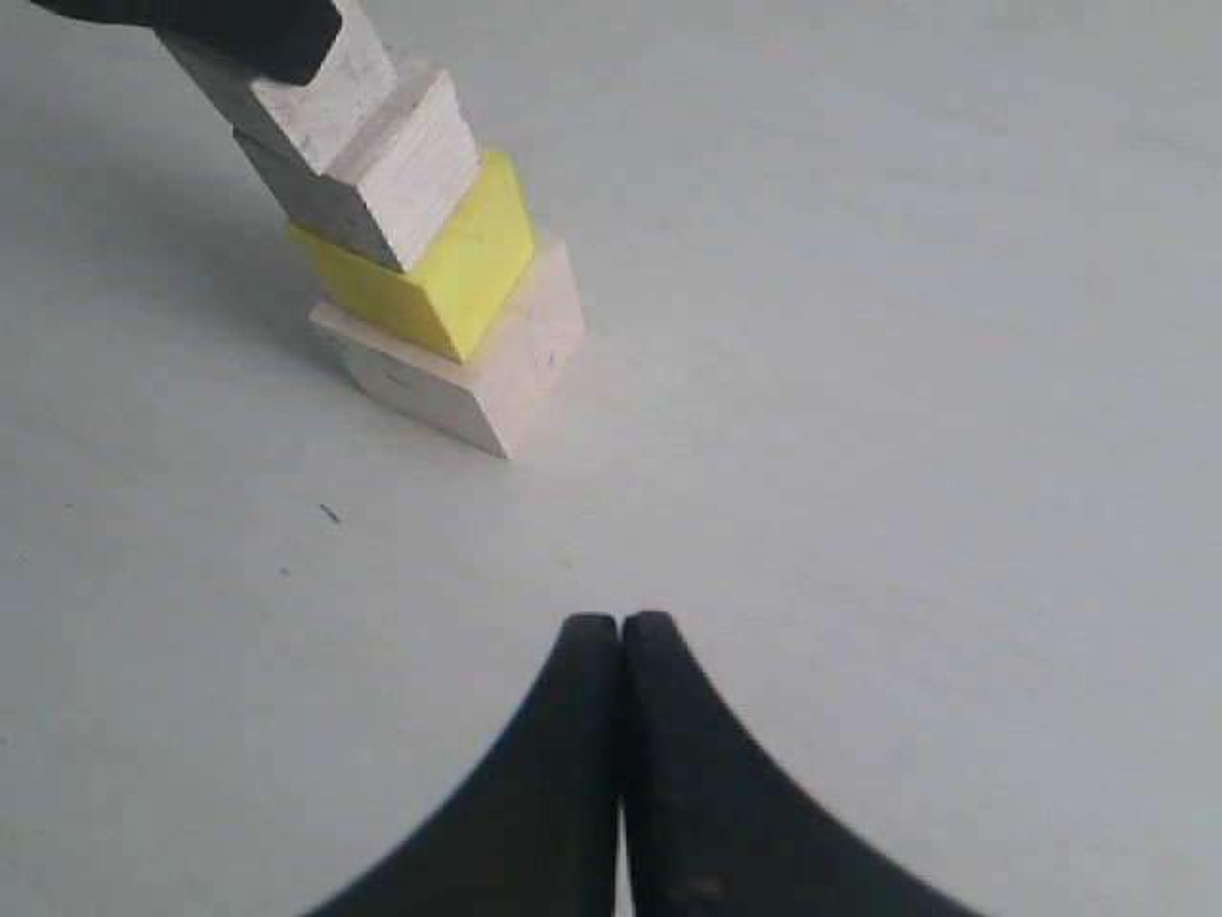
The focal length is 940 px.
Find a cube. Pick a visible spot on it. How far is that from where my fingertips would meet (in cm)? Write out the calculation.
Where the fingertips would meet: pixel (621, 686), depth ≈ 12.0 cm
Cube: pixel (485, 400), depth ≈ 38.8 cm
Forward = object depth - fingertip depth = 38.8 - 12.0 = 26.8 cm
Right of the fingertips ≈ -5.2 cm
Down from the fingertips ≈ -4.3 cm
Straight-line distance = √(forward² + right² + down²) = √(26.8² + (-5.2)² + (-4.3)²) = 27.6 cm
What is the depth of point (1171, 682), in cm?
37.3
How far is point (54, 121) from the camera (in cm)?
55.9
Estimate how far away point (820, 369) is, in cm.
44.3
